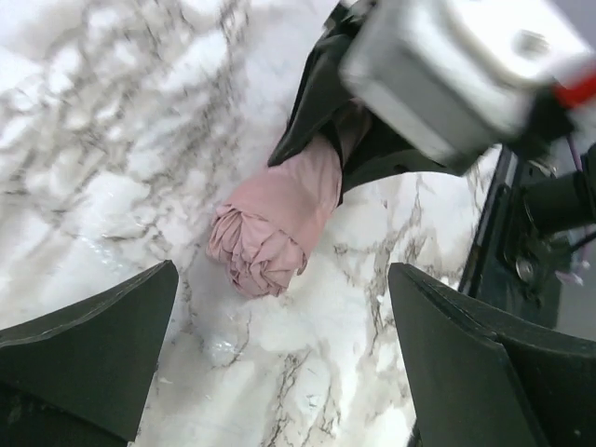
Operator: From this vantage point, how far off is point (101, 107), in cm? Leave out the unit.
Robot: 21.4
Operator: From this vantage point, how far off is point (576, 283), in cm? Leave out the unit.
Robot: 45.3
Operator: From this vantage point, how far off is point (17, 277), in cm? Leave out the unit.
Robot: 17.2
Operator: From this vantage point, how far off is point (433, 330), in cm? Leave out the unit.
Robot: 10.3
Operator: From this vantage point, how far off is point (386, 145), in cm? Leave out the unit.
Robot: 19.1
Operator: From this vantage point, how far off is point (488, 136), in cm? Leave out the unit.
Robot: 8.9
